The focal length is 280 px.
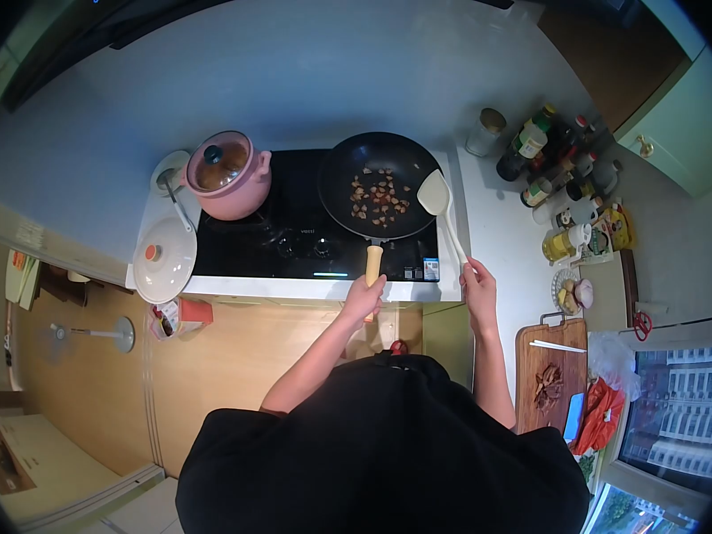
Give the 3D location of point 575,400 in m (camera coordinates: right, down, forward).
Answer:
(0.680, 0.399, 0.566)

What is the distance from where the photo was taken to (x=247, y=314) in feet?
4.647

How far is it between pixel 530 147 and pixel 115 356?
2.553 m

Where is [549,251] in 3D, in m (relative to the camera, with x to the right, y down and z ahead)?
(0.600, -0.056, 0.699)

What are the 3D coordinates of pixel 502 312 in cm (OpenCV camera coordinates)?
(40.5, 12.2, 67.9)

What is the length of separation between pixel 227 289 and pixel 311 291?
0.841 ft

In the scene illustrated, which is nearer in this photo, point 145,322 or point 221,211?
point 221,211

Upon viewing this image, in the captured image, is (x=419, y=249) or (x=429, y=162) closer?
(x=429, y=162)

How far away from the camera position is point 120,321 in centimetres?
134.5

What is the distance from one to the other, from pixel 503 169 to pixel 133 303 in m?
2.135

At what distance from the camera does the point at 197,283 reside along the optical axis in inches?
29.30

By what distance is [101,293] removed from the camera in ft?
4.665

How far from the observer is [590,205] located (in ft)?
1.838

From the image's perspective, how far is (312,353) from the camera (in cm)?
47.4

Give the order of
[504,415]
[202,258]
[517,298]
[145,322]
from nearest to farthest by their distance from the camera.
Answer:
[504,415], [517,298], [202,258], [145,322]

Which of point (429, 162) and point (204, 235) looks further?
point (204, 235)

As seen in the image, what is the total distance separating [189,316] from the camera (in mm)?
1236

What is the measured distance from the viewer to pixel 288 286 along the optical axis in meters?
0.765

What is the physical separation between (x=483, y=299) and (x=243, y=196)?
592 millimetres

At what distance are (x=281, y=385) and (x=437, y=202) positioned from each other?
0.512 meters

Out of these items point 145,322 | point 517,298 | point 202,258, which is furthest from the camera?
point 145,322

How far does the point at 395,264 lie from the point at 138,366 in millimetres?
1822

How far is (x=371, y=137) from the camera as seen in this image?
71.4 cm
